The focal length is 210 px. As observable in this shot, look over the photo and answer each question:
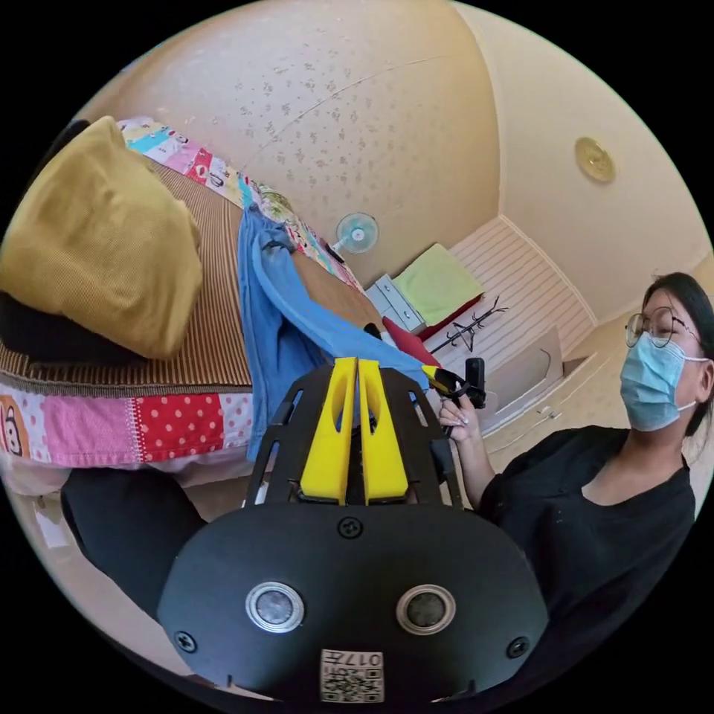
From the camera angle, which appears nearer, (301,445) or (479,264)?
(301,445)

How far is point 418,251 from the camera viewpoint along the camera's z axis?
243.7 cm

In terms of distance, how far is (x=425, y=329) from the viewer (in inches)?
100.34

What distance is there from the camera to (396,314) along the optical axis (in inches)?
97.04

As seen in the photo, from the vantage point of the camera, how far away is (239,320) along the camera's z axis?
404mm

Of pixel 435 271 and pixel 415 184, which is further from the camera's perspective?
pixel 435 271

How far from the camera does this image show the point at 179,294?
0.610ft

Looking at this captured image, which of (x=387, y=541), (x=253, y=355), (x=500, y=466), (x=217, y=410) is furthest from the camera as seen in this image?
(x=500, y=466)

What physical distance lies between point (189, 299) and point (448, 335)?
2675 mm

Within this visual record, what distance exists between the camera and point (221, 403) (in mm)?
276

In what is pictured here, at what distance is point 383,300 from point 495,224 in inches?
82.38

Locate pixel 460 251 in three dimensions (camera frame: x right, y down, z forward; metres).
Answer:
(1.415, -1.576, 2.506)

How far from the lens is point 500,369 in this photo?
6.502 ft

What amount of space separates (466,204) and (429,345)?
1887 mm

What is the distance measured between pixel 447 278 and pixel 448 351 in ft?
2.99

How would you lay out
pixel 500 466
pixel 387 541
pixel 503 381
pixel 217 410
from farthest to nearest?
pixel 503 381, pixel 500 466, pixel 217 410, pixel 387 541

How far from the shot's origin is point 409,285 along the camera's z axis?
2580mm

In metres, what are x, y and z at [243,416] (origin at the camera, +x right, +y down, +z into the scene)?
(-0.189, 0.085, 0.307)

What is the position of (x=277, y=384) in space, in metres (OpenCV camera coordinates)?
(-0.160, 0.038, 0.389)

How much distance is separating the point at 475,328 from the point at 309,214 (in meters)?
2.22

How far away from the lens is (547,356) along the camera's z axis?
1.83m

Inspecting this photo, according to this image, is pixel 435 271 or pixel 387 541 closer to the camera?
pixel 387 541

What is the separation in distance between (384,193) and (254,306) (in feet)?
6.12
